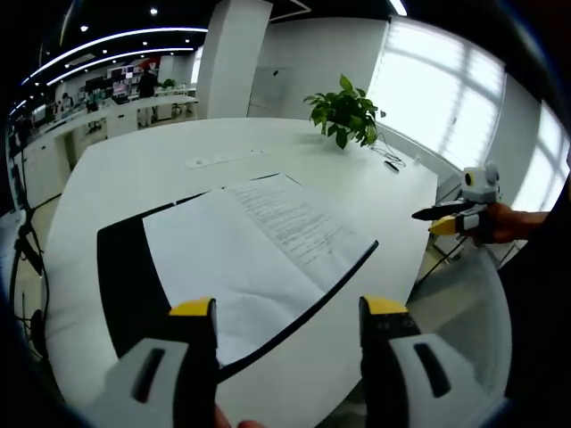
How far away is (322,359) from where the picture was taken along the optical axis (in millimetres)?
176

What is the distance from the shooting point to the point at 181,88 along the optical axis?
3.752 m

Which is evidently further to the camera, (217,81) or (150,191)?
(217,81)

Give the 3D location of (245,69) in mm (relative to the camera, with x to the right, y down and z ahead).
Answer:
(-649, -2239, 2216)

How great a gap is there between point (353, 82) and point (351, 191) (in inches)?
94.05

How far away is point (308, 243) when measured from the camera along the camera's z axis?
1.051 feet

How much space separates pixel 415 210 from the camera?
22.15 inches

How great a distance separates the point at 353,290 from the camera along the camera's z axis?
0.886 ft

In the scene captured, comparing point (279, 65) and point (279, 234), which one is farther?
point (279, 65)

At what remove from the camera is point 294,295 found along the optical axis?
23.8 centimetres

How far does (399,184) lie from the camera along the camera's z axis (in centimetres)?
74.4

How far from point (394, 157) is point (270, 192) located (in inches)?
48.88

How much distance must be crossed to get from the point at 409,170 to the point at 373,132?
0.438 meters

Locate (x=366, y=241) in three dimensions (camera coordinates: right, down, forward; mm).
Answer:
(158, 55, 354)

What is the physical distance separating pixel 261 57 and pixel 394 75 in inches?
99.54

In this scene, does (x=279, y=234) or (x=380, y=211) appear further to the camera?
(x=380, y=211)

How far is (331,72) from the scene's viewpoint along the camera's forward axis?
213.3 cm

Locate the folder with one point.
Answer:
(126, 285)
